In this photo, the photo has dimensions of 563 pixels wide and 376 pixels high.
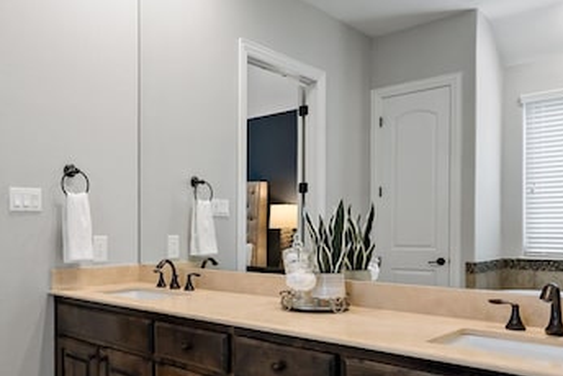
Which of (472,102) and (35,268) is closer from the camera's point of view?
(472,102)

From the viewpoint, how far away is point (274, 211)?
2.28 meters

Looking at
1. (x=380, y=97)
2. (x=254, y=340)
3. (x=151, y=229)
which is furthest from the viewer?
(x=151, y=229)

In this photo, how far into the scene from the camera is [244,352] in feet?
5.04

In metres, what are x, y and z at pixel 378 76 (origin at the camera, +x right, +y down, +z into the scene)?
(0.31, -0.37, 1.86)

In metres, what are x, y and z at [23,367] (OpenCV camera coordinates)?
(-1.14, 0.79, 2.14)

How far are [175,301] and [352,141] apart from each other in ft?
3.00

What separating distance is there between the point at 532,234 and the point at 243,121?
1360 mm

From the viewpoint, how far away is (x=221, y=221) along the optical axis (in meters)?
2.53

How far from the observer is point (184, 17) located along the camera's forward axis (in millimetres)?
2751

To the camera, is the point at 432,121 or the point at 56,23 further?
the point at 56,23

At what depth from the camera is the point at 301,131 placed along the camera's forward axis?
7.13 feet

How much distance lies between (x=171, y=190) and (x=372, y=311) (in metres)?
1.29

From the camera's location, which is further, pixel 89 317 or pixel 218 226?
pixel 218 226

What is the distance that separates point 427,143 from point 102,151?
1.56 meters

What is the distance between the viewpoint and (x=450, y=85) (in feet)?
5.61

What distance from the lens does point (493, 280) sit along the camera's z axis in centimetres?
163

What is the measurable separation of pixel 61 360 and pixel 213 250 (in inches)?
34.4

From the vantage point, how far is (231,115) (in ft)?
8.35

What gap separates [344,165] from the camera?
6.42 feet

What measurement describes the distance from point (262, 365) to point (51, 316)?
4.17ft

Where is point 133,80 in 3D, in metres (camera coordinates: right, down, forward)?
(-0.78, -0.56, 2.72)

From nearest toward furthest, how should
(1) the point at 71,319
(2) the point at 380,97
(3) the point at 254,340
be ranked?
(3) the point at 254,340 → (2) the point at 380,97 → (1) the point at 71,319
